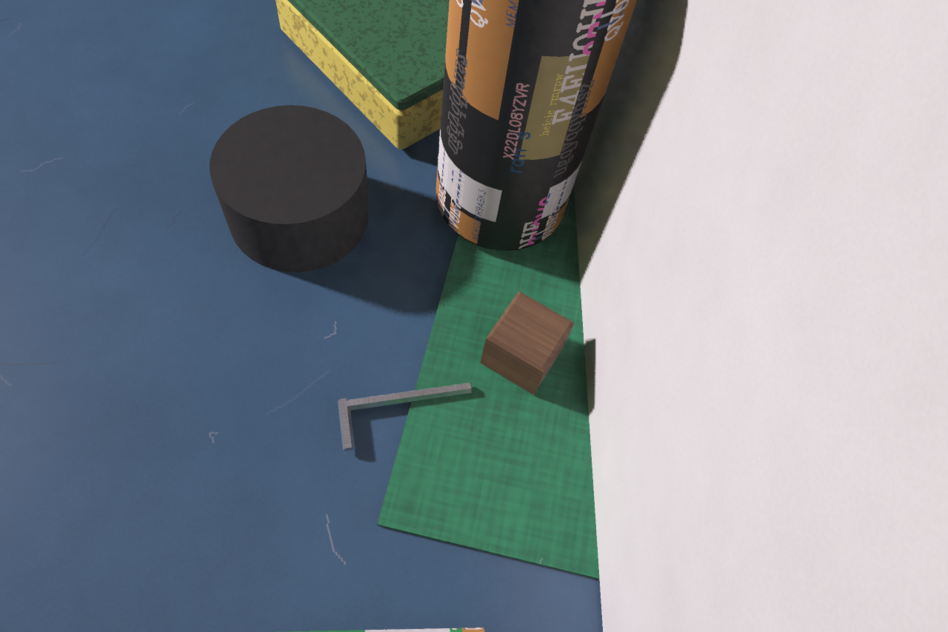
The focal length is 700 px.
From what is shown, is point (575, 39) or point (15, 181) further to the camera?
point (15, 181)

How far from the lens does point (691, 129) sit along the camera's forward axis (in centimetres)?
16.6

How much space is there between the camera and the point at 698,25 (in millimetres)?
166

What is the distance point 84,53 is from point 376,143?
137mm

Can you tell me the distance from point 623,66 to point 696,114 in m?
0.07

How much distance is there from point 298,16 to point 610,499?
235 millimetres

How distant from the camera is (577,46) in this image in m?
0.19

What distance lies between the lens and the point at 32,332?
24.7 centimetres

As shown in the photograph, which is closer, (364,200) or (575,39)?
(575,39)

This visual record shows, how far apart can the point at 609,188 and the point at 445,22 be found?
4.49 inches

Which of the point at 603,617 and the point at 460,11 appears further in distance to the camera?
the point at 603,617

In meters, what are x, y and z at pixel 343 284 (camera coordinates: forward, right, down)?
(0.267, -0.050, -0.012)

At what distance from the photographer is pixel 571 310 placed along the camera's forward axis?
0.27 meters

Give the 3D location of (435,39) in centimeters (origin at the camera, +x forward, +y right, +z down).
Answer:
(29.0, -1.6, -11.4)

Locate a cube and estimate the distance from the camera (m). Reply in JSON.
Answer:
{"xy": [526, 342], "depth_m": 0.235}

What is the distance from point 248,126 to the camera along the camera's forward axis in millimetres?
259

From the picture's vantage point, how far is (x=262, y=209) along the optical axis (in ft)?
0.79

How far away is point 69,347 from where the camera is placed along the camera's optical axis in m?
0.24
